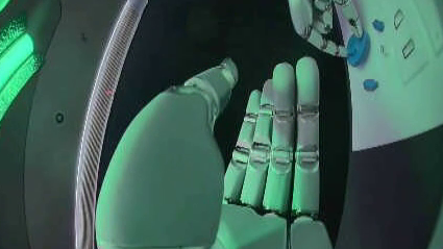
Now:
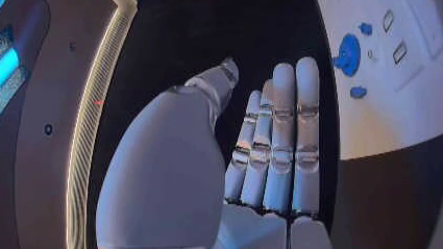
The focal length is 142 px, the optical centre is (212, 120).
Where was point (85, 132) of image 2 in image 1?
[97, 121]
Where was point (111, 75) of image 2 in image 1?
[121, 65]
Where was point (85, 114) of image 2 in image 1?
[97, 102]
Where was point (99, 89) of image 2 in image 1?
[111, 78]
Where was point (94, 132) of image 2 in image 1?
[105, 121]
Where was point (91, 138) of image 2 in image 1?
[102, 126]
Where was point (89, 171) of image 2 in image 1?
[99, 160]
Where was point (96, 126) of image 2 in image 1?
[107, 115]
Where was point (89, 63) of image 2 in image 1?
[100, 53]
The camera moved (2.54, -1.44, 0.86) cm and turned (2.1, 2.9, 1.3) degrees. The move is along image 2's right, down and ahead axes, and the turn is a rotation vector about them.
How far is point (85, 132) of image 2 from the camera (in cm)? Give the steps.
In image 1: (97, 121)
Lens distortion: too large to triangulate
Depth ≈ 88.8 cm
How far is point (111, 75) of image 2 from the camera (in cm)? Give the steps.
In image 1: (121, 65)
Lens distortion: too large to triangulate
Depth ≈ 109.0 cm
